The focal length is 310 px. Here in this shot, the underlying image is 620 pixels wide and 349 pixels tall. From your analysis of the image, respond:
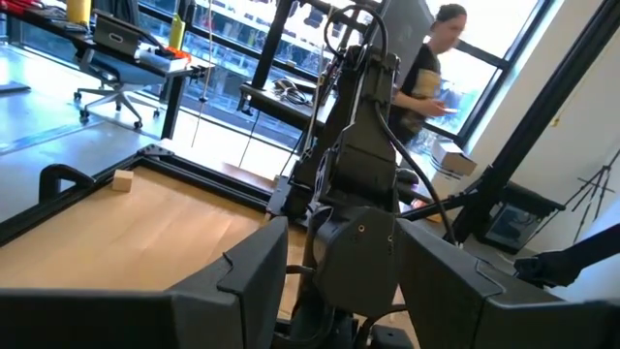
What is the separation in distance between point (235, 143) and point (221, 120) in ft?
1.664

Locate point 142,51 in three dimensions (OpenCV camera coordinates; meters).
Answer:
(-1.008, -0.744, 1.838)

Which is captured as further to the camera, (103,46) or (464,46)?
(464,46)

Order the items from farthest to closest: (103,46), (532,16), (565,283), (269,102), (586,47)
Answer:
(532,16)
(103,46)
(269,102)
(565,283)
(586,47)

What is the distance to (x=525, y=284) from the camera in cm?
6.1

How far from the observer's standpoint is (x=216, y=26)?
3.189m

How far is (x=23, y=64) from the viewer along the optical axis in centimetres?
311.2

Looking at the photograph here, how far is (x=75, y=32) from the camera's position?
178.1 cm

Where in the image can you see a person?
(432,67)

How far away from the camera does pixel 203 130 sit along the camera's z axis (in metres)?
3.107

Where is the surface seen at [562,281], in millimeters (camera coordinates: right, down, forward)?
(587, 245, 729)

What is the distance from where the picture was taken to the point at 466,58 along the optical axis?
330.6 centimetres

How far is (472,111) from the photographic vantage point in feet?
11.455

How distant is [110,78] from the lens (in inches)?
107.72

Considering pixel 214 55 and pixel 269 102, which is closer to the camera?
pixel 269 102

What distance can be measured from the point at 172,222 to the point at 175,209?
0.045 meters

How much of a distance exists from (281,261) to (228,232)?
56.7 cm

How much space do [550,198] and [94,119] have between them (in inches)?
176.59
